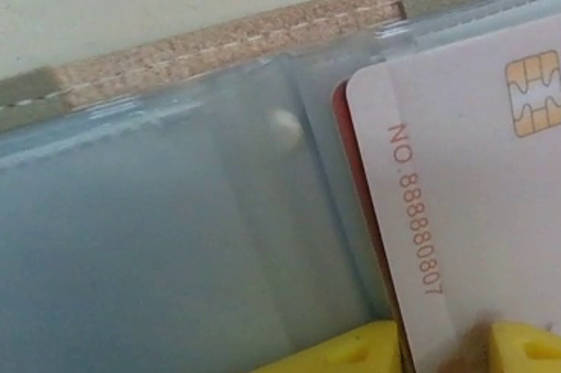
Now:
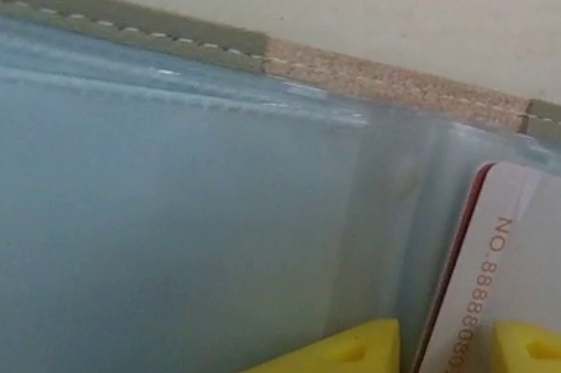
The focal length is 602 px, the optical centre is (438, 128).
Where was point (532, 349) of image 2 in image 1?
on the gripper
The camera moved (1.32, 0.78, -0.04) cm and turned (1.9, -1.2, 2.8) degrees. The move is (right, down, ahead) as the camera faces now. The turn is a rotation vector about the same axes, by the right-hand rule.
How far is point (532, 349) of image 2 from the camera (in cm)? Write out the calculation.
Same point in image 1: it moves with the camera, so can't triangulate
Estimated depth ≈ 8.1 cm
